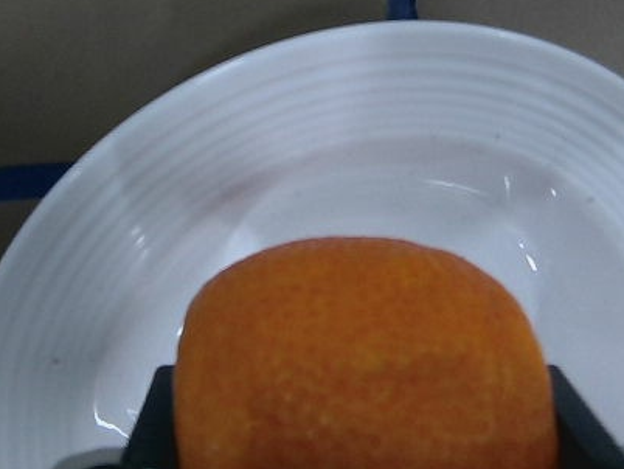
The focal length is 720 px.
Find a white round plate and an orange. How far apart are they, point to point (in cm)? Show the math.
White round plate: pixel (488, 145), depth: about 18.9 cm
Orange: pixel (360, 375), depth: about 12.3 cm
Gap in the image plane: about 5.5 cm
Depth gap = 18.9 - 12.3 = 6.6 cm
Distance = sqrt(gap in the image plane^2 + depth gap^2) = sqrt(5.5^2 + 6.6^2) = 8.6 cm
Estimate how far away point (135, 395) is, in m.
0.195
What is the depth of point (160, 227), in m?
0.178
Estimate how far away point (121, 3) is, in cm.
18.4
